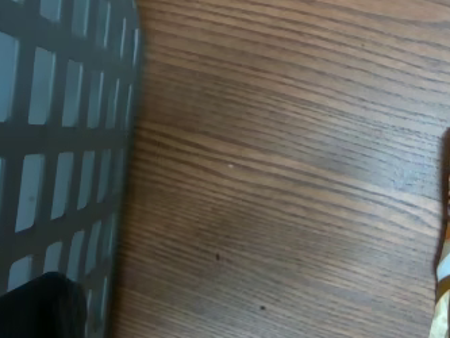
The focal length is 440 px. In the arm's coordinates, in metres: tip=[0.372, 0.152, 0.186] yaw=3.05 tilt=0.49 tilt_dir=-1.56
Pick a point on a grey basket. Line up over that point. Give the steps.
Grey basket: at (12, 77)
Going straight down, the gripper lands at: (300, 204)
Offset right in the picture ≈ -0.090 m
Offset up in the picture ≈ 0.056 m
Picture right, in the arm's axes = (cos(yaw), sin(yaw)) = (cos(3.05), sin(3.05)) = (-0.996, 0.091)
Picture up, in the arm's axes = (-sin(yaw), cos(yaw)) = (-0.091, -0.996)
Move = offset right · picture right + offset up · picture up = -0.090 · (-0.996, 0.091) + 0.056 · (-0.091, -0.996) = (0.085, -0.064) m
New position = tip + move = (0.372, 0.152) + (0.085, -0.064) = (0.457, 0.088) m
Distance to move = √(0.085² + (-0.064)²) = 0.106 m
Already lined up (within 0.02 m)? 0.106 ≥ 0.02, so no
